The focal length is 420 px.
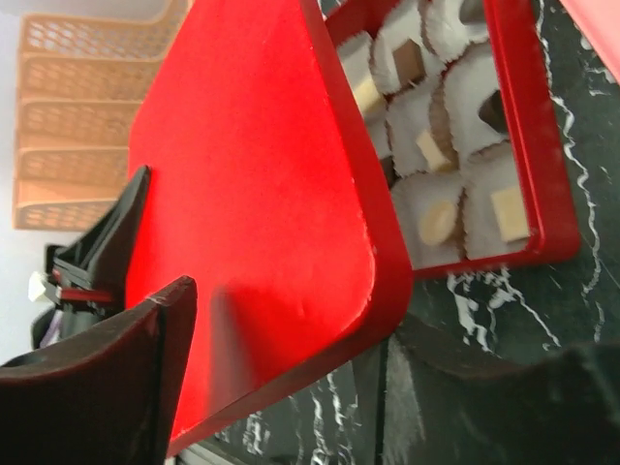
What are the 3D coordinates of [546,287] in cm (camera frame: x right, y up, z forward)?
(16.1, -3.7, 29.1)

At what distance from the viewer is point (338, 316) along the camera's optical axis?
0.095 meters

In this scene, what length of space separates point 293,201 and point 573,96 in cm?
25.9

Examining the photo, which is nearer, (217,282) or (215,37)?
(217,282)

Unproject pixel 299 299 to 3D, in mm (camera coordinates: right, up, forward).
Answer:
(-3, -17, 108)

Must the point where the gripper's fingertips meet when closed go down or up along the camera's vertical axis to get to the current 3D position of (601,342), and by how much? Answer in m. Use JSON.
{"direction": "down", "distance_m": 0.049}

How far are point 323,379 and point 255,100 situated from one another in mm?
376

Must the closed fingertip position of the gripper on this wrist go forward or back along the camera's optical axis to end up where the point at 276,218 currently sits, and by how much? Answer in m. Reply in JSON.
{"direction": "back", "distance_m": 0.025}

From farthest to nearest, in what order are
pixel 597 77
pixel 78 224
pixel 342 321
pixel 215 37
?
pixel 78 224
pixel 597 77
pixel 215 37
pixel 342 321

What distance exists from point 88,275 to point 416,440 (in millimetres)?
240

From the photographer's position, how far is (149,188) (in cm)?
26.1

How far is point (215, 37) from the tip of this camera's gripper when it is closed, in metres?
0.128

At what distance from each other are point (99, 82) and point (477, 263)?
0.672 metres

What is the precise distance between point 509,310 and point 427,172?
0.123 m

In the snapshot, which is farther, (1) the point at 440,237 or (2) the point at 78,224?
(2) the point at 78,224

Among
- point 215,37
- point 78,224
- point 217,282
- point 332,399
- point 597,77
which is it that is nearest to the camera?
point 217,282

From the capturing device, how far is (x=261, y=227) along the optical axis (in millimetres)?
131

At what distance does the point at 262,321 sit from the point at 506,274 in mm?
249

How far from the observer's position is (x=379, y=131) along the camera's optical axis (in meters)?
0.393

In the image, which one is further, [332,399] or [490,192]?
[332,399]

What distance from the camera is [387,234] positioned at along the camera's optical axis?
9.6 cm

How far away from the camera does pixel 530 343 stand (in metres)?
0.297

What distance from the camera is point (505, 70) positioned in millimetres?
264

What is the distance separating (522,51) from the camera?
0.282m

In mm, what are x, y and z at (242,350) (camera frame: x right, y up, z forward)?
(-21, -36, 127)

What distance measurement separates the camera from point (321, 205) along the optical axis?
0.107m

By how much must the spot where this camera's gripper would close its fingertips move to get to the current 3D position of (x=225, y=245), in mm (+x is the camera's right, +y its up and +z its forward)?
(-16, 14, 2)
